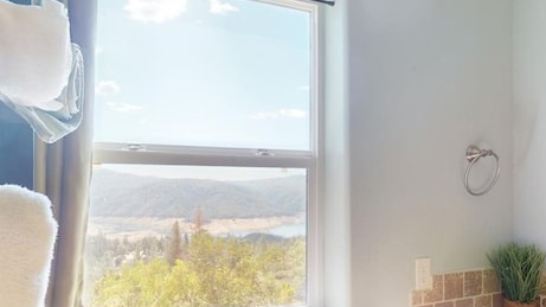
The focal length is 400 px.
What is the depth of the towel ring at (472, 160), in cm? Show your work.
Endpoints: (477, 145), (477, 196)
Actual size ≈ 22.0 cm
Apparent size = 196 − 145 = 51 px
Distance = focal length × actual size / apparent size = 400 × 22.0 / 51 = 172.5 cm
